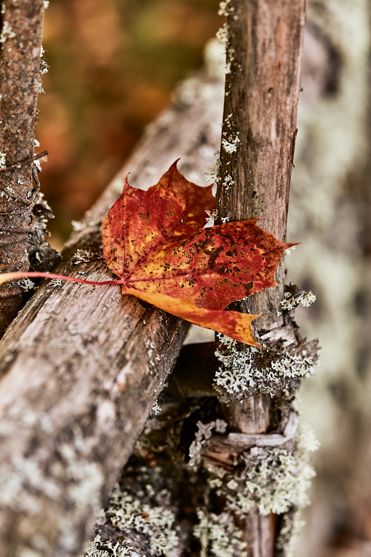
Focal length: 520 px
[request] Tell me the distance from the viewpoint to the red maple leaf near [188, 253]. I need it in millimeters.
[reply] 299 millimetres
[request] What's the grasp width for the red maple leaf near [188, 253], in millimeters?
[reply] 95 millimetres
